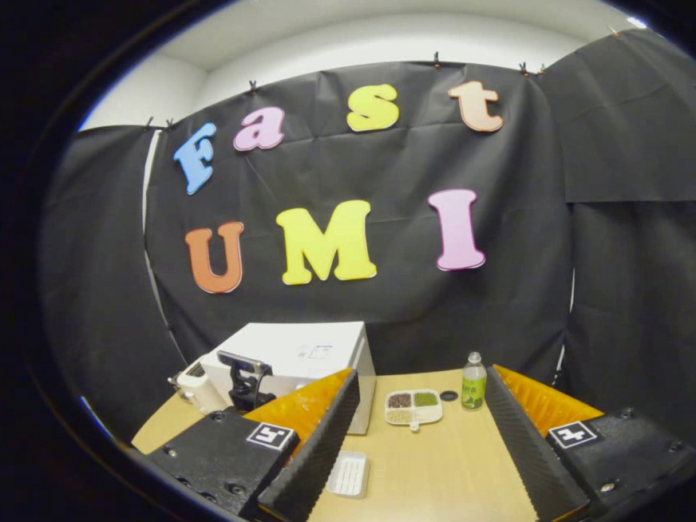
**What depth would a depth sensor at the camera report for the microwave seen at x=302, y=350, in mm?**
608

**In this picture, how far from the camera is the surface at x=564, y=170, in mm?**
615

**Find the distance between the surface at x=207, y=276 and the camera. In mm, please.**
959

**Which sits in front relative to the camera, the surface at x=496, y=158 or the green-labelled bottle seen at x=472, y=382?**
green-labelled bottle seen at x=472, y=382

